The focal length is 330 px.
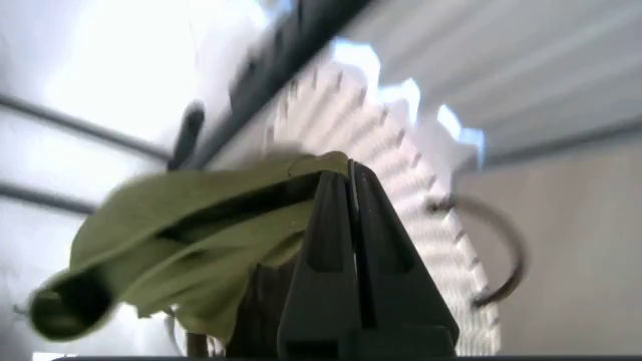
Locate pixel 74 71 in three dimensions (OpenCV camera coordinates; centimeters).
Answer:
(-46.5, -20.6, 61.5)

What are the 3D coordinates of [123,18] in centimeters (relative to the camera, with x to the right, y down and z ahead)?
(-41.4, -34.3, 68.8)

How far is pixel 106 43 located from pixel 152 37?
0.307 ft

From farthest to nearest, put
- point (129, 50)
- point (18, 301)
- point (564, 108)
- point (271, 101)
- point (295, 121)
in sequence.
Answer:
1. point (564, 108)
2. point (129, 50)
3. point (18, 301)
4. point (295, 121)
5. point (271, 101)

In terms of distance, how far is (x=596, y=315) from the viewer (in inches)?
29.51

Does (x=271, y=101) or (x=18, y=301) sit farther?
(x=18, y=301)

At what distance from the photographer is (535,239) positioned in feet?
2.965

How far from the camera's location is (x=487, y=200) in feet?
3.412

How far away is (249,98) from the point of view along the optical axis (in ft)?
0.865

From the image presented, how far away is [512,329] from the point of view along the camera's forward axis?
0.878 metres

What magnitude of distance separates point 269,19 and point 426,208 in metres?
0.735

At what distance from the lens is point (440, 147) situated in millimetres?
1184

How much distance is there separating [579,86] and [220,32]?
948 mm

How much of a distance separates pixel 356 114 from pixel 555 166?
31.72 inches

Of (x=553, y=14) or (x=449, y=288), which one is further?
(x=553, y=14)

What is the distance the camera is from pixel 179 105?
0.709 m

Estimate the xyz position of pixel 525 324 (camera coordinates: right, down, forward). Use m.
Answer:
(0.558, 0.392, 0.859)

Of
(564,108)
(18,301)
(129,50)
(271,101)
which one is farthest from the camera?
(564,108)

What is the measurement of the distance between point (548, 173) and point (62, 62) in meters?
1.205

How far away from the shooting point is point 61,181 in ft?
1.854

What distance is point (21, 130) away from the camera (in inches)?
21.73

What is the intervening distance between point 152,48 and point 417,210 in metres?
0.656

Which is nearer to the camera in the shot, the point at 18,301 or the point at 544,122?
the point at 18,301
